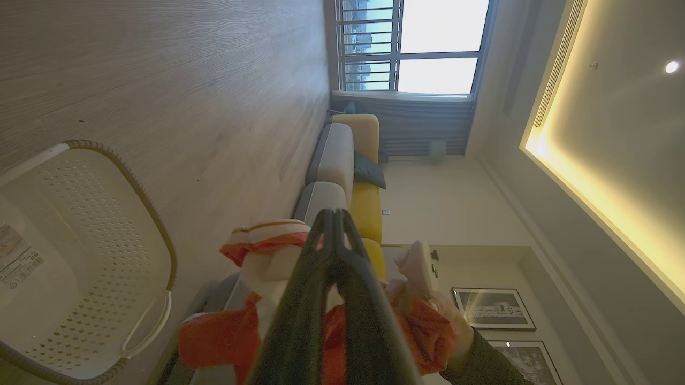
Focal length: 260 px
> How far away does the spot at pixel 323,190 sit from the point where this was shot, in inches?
Around 76 in.
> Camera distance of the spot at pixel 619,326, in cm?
Around 206 cm.
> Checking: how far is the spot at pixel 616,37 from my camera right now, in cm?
Around 229 cm.
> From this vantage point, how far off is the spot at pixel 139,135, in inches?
Around 23 in.
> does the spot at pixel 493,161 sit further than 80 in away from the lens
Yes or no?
Yes.
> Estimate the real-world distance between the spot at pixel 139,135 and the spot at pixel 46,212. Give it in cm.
Around 26 cm.
